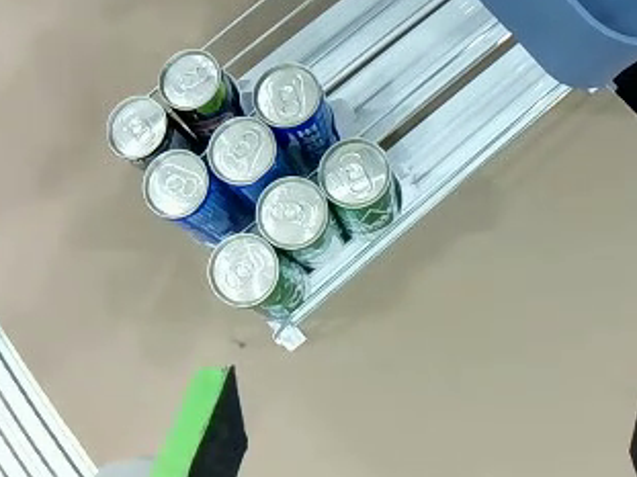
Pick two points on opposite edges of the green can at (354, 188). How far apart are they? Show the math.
Actual size ≈ 4.7 cm
Edges: (331, 200), (391, 170)
Size in pixels = √((391 - 331)² + (200 - 170)²) = 67 px
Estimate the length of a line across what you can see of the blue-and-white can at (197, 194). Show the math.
Actual size ≈ 4.3 cm
Edges: (171, 220), (213, 180)
Size in pixels = √((213 - 171)² + (220 - 180)²) = 58 px
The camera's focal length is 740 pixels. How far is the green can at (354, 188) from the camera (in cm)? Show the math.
Depth = focal length × actual size / size in pixels = 740 × 4.7 / 67 = 51.9 cm
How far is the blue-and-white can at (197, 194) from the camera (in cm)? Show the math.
Depth = focal length × actual size / size in pixels = 740 × 4.3 / 58 = 54.9 cm
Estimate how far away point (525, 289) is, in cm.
63.7
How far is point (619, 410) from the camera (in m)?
0.611
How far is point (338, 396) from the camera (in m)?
0.617
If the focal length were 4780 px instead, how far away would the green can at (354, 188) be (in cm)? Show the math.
Depth = focal length × actual size / size in pixels = 4780 × 4.7 / 67 = 335.3 cm
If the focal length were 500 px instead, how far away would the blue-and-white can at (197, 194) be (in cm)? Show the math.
Depth = focal length × actual size / size in pixels = 500 × 4.3 / 58 = 37.1 cm
